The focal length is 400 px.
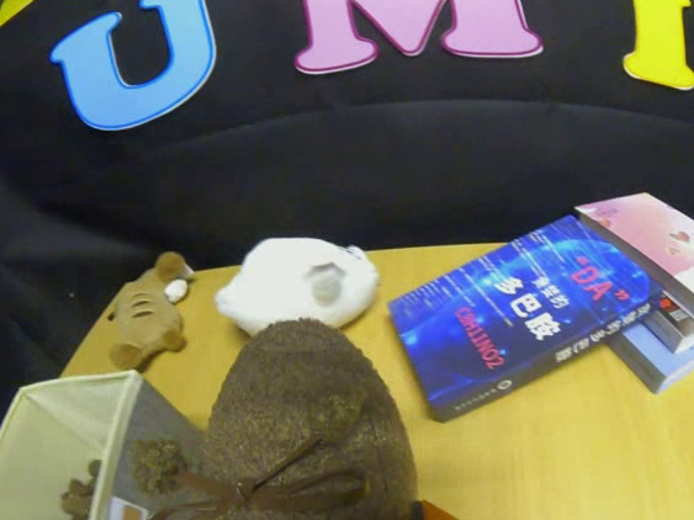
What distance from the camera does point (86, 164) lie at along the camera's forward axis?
26.07 inches

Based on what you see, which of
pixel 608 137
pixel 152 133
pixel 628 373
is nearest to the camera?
pixel 628 373

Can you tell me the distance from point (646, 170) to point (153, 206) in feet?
2.906

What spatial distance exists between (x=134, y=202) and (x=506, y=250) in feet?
2.190

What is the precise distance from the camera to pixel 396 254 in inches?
24.77

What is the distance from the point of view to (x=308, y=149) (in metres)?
0.620

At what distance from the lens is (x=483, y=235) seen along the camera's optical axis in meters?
0.675

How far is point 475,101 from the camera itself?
540 mm

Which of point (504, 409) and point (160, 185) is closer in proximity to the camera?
point (504, 409)

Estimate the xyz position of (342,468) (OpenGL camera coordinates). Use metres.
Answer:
(-0.003, -0.072, -0.107)

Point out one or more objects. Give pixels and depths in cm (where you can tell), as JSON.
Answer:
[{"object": "fuzzy brown slipper", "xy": [301, 455], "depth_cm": 11.0}, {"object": "open storage box", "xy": [30, 504]}]

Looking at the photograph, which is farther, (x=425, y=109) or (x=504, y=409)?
(x=425, y=109)

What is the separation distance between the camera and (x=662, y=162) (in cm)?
53.0

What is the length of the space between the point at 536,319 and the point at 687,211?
0.538 m

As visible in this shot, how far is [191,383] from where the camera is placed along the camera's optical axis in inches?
19.14

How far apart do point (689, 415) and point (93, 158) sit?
100.5 cm

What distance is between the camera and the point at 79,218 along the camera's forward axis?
751 mm

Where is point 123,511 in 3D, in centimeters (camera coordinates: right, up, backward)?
(-15.7, -17.2, -18.5)
